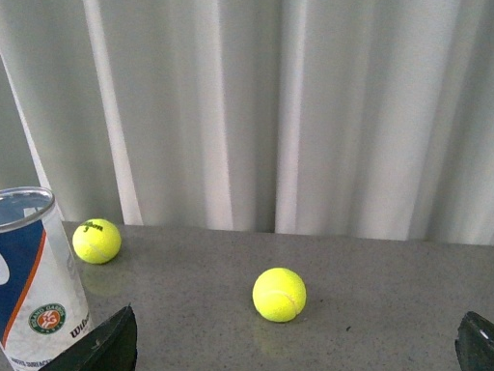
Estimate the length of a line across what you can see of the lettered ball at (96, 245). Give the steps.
Physical size ≈ 6.6 cm
Edge pixels: (96, 219), (96, 263)
Size in pixels = 263 - 219 = 44 px
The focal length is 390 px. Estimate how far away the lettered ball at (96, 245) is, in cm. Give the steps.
Distance from the camera = focal length · physical size / size in pixels = 390 · 6.6 / 44 = 58.5 cm
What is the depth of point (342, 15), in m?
0.512
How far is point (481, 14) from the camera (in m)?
0.512
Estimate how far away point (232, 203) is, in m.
0.665
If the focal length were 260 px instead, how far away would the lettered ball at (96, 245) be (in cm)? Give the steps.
Distance from the camera = focal length · physical size / size in pixels = 260 · 6.6 / 44 = 39.0 cm
